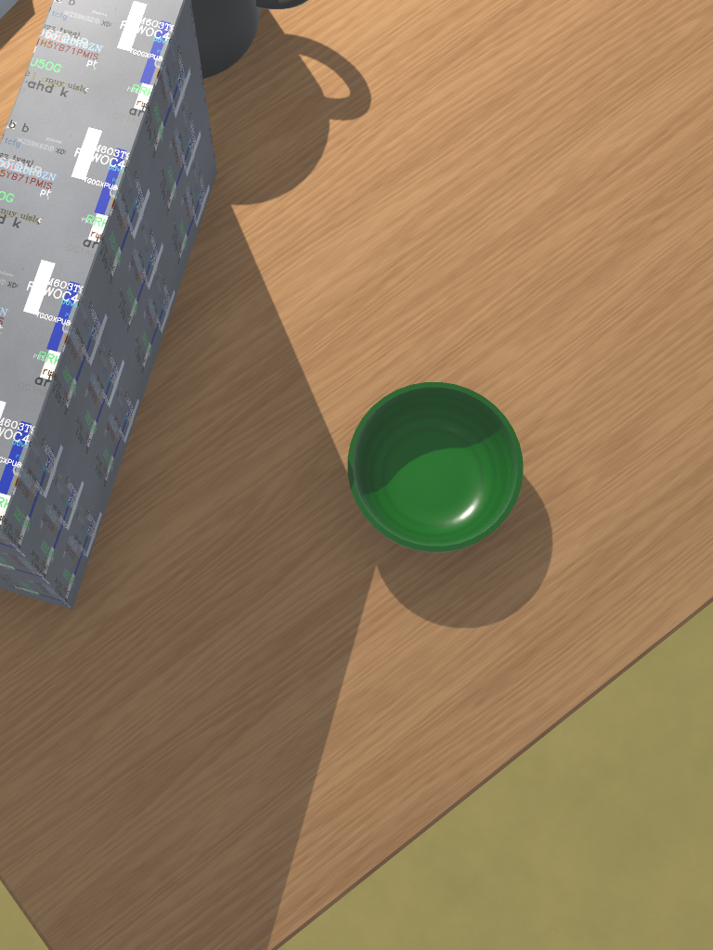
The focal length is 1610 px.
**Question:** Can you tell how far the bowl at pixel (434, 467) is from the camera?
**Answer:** 87.5 cm

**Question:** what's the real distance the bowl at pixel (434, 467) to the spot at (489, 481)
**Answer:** 3.1 cm

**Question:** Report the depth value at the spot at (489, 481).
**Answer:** 87.0 cm

